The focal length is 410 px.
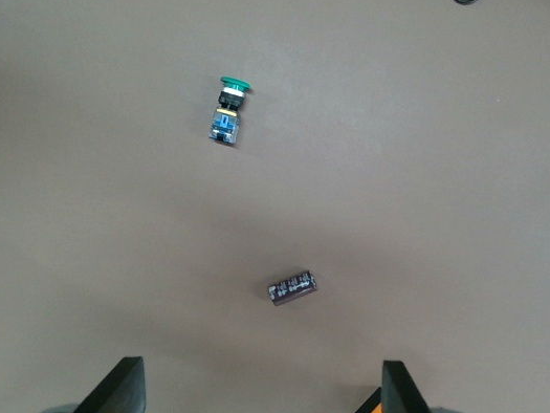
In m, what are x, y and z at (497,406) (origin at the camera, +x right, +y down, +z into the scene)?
(0.333, 0.299, 0.576)

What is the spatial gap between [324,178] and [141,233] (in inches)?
10.34

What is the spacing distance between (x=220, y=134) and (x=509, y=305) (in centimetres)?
46.5

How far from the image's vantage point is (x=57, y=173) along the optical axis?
0.565 meters

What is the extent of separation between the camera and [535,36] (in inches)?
19.91

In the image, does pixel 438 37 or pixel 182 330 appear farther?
pixel 182 330

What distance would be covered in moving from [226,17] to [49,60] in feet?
0.780

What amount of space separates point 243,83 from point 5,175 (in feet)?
1.155

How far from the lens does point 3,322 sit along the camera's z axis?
60.0 centimetres

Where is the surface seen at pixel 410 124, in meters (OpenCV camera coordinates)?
(0.178, -0.108, 0.529)

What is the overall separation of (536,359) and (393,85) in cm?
44.6

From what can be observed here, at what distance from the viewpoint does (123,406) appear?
0.431 ft

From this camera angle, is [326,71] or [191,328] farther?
[191,328]

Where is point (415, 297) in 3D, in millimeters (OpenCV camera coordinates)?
(199, 129, 561)

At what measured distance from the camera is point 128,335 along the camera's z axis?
593 mm

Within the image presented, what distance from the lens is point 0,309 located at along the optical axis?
0.598 metres

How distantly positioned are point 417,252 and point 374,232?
0.220 ft

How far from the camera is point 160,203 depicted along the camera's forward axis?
1.846 ft

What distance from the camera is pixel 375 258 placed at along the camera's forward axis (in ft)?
1.826

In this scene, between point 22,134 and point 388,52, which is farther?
point 22,134

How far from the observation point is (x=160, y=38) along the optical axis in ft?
1.747
